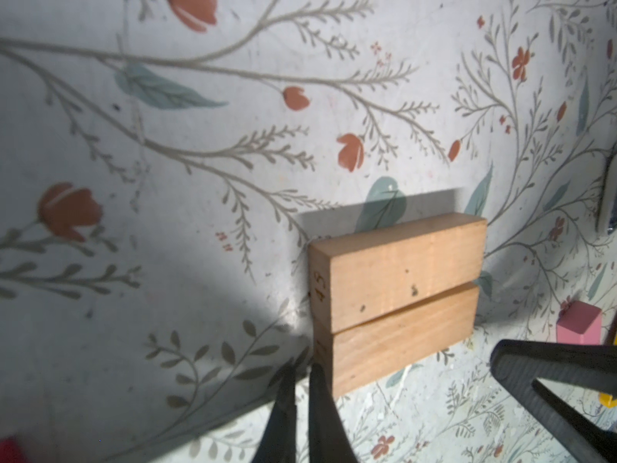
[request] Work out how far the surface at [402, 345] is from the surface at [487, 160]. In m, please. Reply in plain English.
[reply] distance from the surface at [402, 345] to the surface at [487, 160] is roughly 0.088 m
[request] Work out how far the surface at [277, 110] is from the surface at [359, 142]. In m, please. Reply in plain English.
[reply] distance from the surface at [277, 110] to the surface at [359, 142] is roughly 0.030 m
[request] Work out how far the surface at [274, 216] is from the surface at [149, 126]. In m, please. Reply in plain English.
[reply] distance from the surface at [274, 216] to the surface at [149, 126] is roughly 0.039 m
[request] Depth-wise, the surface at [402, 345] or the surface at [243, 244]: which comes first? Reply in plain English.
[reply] Of the surface at [243, 244] and the surface at [402, 345], the one nearer the lens is the surface at [243, 244].
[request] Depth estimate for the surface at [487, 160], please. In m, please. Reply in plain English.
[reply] Measured from the camera, the surface at [487, 160] is 0.122 m away.
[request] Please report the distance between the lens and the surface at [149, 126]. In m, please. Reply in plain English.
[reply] From where the picture was taken, the surface at [149, 126] is about 0.061 m away.
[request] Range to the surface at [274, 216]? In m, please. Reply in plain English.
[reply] Relative to the camera, the surface at [274, 216] sits at a depth of 0.081 m.
